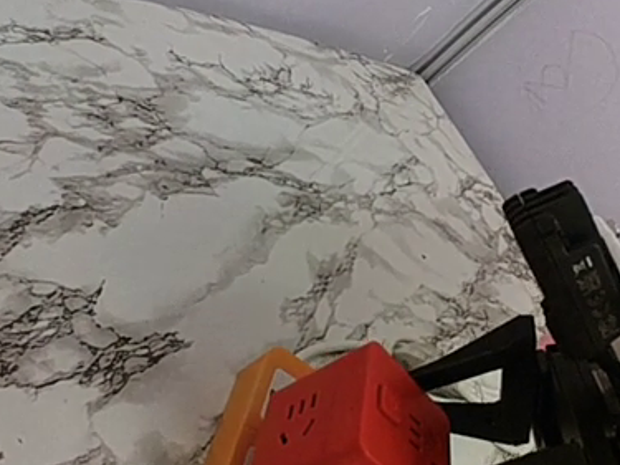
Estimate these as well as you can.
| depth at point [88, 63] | 38.0 cm |
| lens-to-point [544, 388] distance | 21.8 cm |
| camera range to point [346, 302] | 40.3 cm |
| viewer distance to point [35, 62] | 34.6 cm |
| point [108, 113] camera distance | 36.4 cm |
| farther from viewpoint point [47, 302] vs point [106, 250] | point [106, 250] |
